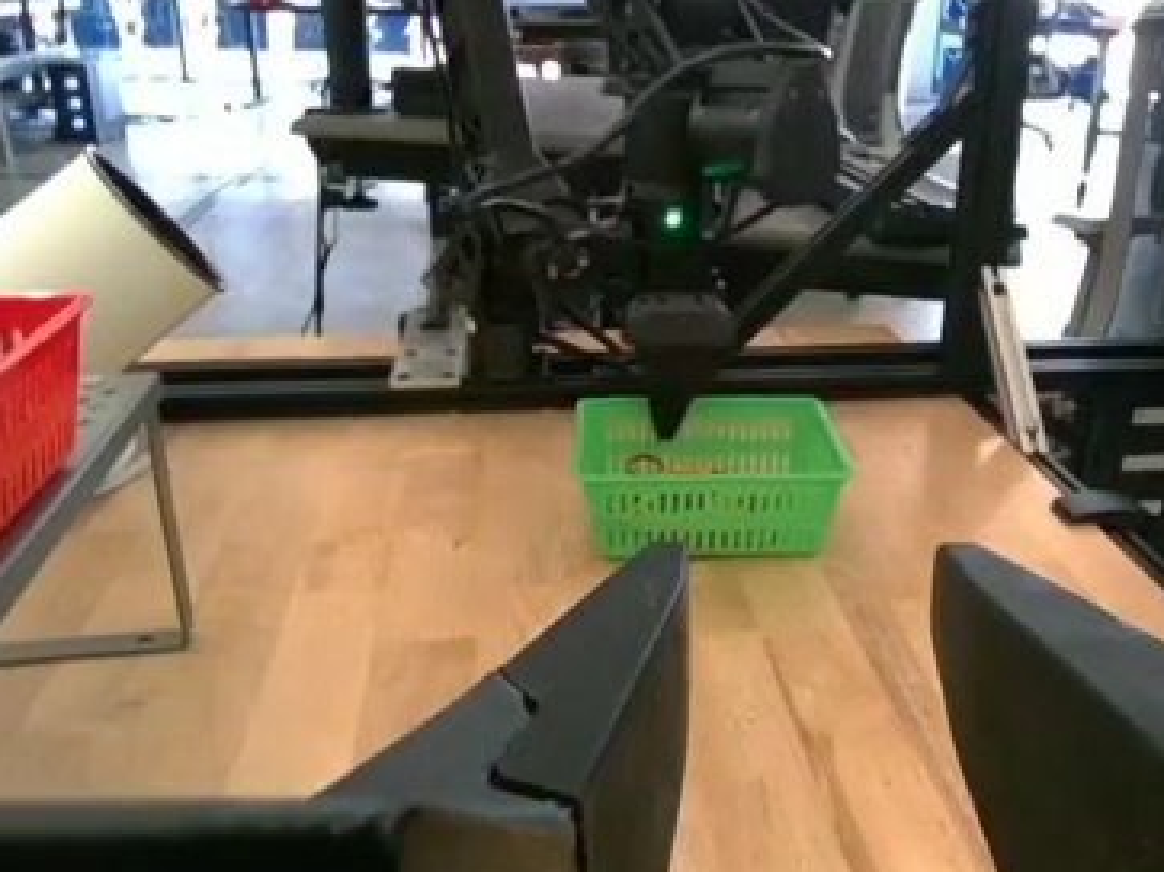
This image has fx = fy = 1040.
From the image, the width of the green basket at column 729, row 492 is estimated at 14.8 centimetres.
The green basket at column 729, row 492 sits 57.4 centimetres from the camera.
